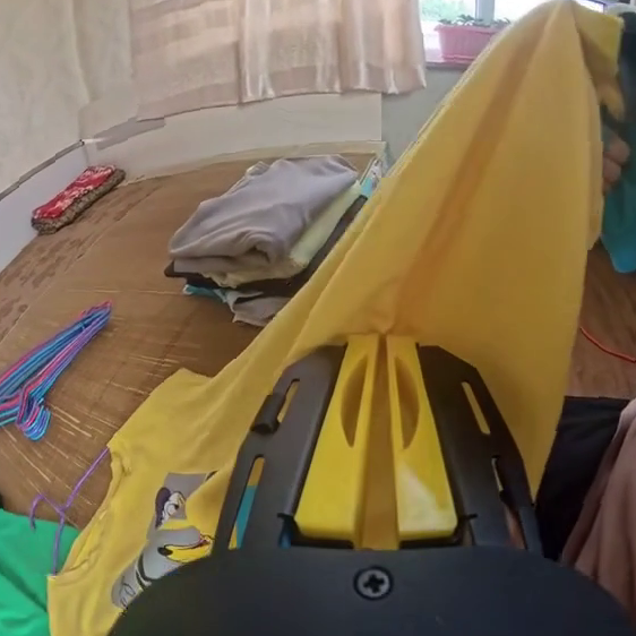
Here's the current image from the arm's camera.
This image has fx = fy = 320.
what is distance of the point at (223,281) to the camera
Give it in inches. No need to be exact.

24 in

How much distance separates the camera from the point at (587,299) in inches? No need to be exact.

49 in

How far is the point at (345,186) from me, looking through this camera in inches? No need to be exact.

25 in

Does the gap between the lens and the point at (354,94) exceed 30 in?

Yep

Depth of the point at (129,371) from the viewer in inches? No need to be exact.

24 in

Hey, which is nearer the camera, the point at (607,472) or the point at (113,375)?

The point at (607,472)

